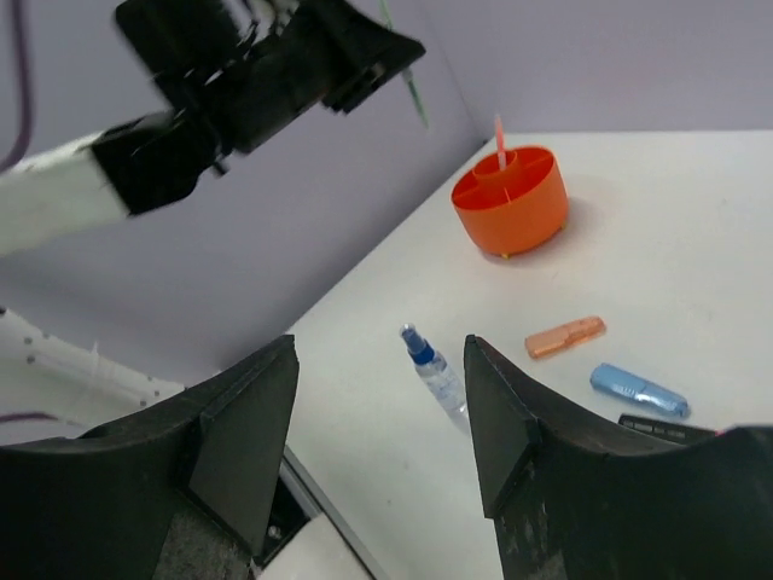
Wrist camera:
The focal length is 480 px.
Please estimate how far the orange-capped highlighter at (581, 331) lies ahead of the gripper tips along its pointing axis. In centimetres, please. Approximately 20.8 centimetres
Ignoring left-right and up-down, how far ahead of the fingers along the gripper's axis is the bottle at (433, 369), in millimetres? Approximately 158 millimetres
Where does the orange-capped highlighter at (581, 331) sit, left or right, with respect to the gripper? Right
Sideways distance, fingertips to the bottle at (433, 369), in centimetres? Right by 4.0 centimetres
